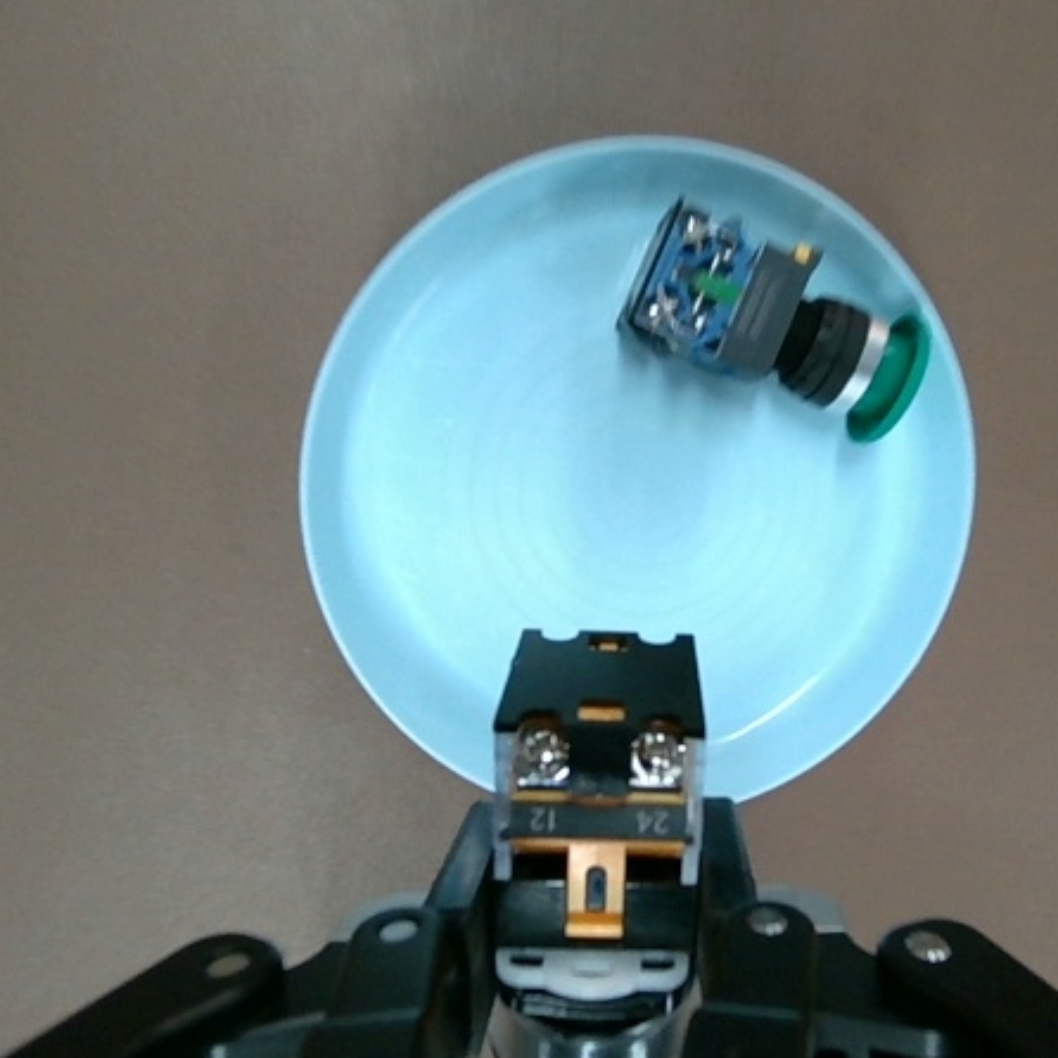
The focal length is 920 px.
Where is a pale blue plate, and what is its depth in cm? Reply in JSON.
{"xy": [515, 470], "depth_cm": 25.5}
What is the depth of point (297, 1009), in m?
0.108
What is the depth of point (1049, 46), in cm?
27.2
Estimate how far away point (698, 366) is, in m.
0.256
